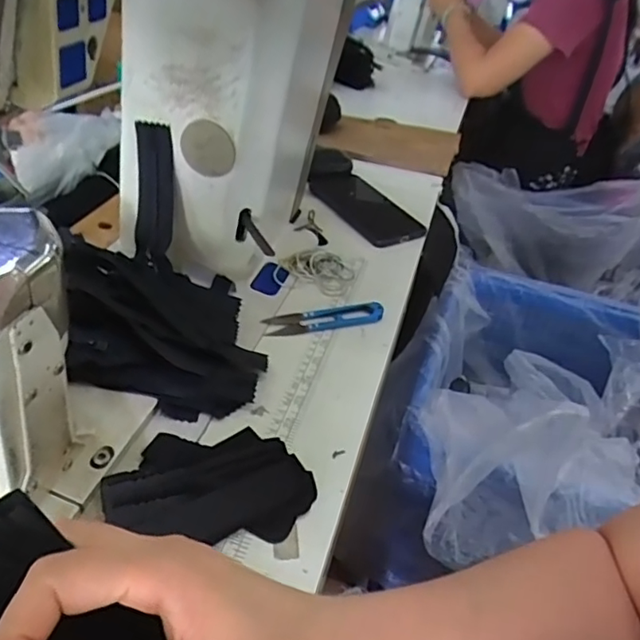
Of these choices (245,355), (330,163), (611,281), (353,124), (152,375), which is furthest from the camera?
(611,281)

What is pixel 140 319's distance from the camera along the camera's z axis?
17.21 inches

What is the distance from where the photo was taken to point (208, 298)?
0.495m

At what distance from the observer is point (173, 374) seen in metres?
0.421

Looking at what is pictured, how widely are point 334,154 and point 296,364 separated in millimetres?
501

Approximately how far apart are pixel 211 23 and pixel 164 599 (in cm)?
36.8

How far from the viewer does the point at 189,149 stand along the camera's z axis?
1.512 ft

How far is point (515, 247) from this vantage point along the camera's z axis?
1265 mm

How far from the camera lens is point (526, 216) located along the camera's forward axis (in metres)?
1.255

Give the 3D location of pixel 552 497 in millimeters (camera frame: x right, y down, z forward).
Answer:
(258, 197, 617)

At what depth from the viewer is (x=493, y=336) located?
1.037 metres

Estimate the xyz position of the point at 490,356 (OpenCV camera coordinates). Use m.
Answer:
(0.328, 0.070, 1.065)

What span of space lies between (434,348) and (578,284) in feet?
1.856

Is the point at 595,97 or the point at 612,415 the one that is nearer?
the point at 612,415

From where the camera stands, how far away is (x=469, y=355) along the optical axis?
1078mm

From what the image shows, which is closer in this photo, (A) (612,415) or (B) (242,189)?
(B) (242,189)

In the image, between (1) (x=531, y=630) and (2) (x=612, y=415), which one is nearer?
(1) (x=531, y=630)

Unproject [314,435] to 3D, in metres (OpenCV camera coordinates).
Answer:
(-0.004, 0.088, 0.423)

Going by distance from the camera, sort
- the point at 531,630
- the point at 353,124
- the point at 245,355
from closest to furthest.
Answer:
the point at 531,630
the point at 245,355
the point at 353,124

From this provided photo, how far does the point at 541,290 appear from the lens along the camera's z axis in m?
0.986

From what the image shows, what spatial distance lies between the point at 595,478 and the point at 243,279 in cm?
45.7

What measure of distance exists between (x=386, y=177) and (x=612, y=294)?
2.409 feet

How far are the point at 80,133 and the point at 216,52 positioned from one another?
288 mm
